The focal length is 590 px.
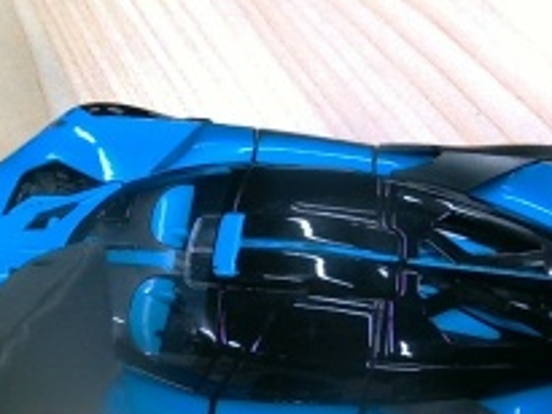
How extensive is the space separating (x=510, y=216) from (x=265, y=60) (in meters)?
0.087

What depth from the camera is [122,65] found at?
0.164m

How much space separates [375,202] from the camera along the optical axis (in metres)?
0.103

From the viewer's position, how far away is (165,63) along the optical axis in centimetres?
16.4

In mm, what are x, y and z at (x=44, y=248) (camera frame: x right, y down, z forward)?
(-41, 7, 105)

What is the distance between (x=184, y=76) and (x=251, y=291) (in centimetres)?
8.6

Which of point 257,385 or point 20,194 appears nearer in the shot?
point 257,385

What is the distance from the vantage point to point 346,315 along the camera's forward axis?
92 millimetres

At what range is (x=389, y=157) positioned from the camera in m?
0.115

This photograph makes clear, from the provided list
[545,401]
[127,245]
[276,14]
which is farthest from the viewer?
[276,14]

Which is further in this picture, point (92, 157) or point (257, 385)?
point (92, 157)

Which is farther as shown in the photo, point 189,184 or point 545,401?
point 189,184

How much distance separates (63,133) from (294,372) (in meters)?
0.070

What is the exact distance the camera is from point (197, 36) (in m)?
0.169

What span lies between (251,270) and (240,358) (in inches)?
0.57

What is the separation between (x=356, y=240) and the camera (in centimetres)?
9.5

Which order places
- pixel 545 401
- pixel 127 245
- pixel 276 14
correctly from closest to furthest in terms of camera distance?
pixel 545 401, pixel 127 245, pixel 276 14

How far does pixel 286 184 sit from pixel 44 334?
5.1 centimetres

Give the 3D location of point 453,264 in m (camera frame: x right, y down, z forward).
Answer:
(0.029, 0.010, 0.095)

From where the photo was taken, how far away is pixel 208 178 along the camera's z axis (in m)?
0.114

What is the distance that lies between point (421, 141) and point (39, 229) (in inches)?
3.64

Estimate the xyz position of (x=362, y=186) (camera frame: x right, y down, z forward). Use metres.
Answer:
(0.016, -0.004, 0.106)

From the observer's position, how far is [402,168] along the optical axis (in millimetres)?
112
